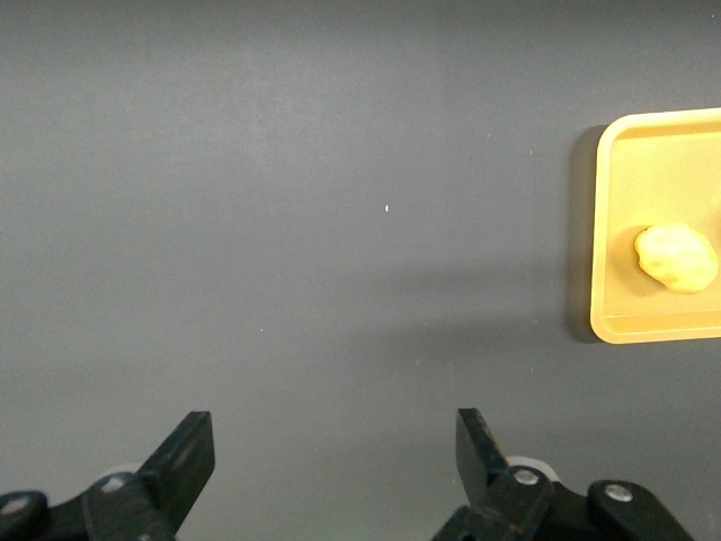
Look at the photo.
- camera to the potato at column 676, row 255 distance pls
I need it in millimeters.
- Somewhere near 472 millimeters.
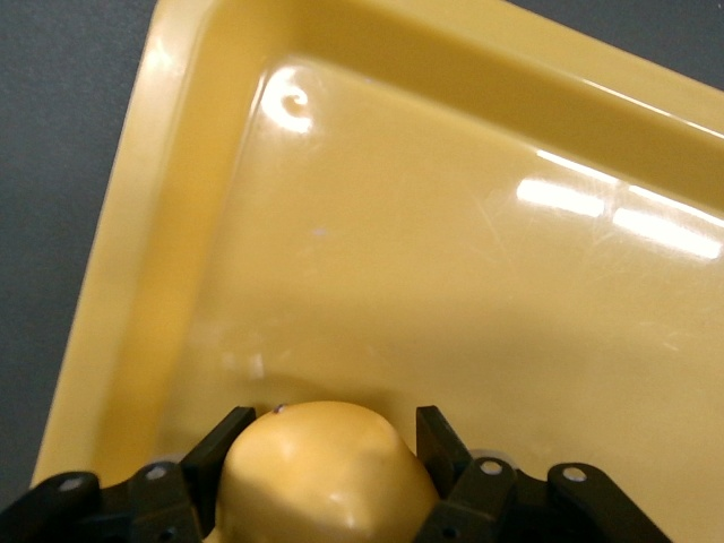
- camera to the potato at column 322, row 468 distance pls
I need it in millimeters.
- Somewhere near 120 millimeters.
